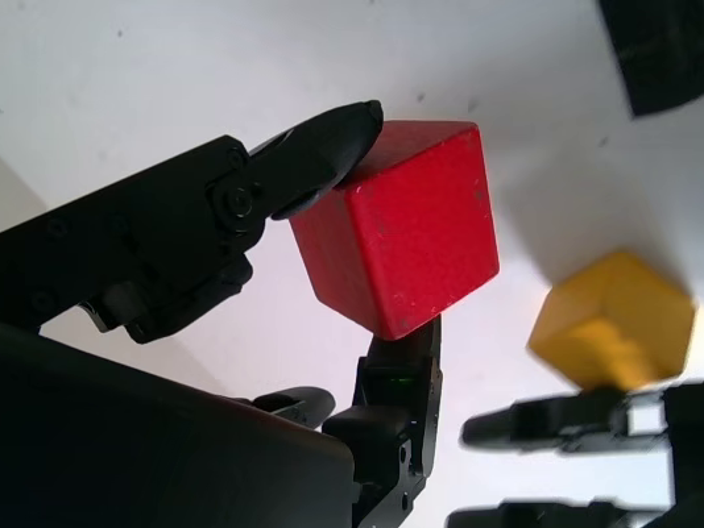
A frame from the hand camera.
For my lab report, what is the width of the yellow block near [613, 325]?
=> about 7.2 centimetres
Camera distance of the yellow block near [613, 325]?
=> about 22.2 centimetres
